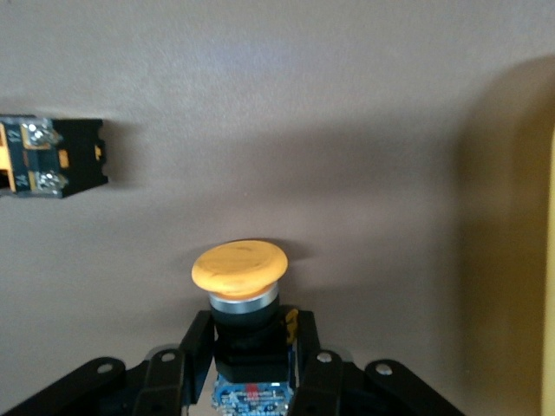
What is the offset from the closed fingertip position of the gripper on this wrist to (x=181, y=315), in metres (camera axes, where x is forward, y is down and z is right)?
(0.004, -0.007, -0.038)

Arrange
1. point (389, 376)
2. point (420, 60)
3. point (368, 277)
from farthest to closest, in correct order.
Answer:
point (368, 277) > point (420, 60) > point (389, 376)

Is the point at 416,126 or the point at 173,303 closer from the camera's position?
the point at 416,126

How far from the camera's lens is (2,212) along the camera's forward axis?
159mm

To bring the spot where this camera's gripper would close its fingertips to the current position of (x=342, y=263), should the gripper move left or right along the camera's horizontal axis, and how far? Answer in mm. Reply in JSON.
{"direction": "right", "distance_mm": 40}

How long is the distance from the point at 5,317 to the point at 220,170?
14.1 centimetres

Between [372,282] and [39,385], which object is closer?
[372,282]

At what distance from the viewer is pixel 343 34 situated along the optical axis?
131 mm

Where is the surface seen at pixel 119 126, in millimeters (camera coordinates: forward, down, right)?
(146, -36, -70)

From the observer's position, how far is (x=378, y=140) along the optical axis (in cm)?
14.0

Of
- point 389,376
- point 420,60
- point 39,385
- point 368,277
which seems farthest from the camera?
point 39,385

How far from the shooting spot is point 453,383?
0.17 metres

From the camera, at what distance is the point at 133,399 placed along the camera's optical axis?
0.341 feet

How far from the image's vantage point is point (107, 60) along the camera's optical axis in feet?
0.46

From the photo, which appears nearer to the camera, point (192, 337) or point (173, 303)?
point (192, 337)

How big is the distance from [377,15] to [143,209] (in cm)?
12.8

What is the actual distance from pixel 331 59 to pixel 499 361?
0.525 ft

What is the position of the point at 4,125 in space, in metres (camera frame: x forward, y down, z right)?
(0.111, -0.028, -0.092)

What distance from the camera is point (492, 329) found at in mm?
156

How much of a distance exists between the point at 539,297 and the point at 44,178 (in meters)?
0.21

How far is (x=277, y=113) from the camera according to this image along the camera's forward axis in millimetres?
141

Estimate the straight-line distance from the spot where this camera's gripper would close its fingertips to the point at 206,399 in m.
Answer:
0.05

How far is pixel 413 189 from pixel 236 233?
0.08 metres

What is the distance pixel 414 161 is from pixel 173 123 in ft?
0.34

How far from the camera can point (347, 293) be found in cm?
15.9

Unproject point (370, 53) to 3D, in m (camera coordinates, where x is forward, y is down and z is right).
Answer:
(0.132, -0.062, 0.036)

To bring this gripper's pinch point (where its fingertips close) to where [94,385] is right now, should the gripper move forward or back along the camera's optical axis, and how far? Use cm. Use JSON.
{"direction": "back", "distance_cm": 6.3}
